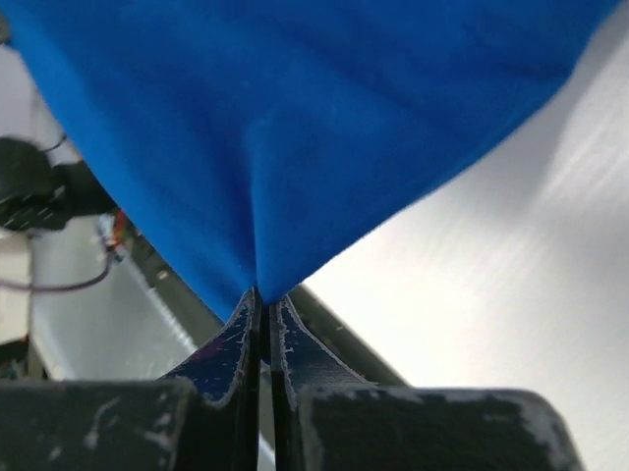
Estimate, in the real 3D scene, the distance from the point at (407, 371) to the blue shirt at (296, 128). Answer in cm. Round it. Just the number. 18
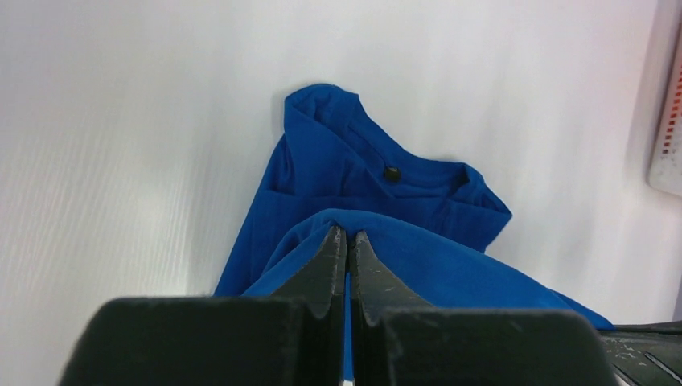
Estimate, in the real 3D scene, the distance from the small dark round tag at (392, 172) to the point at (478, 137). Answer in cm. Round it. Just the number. 11
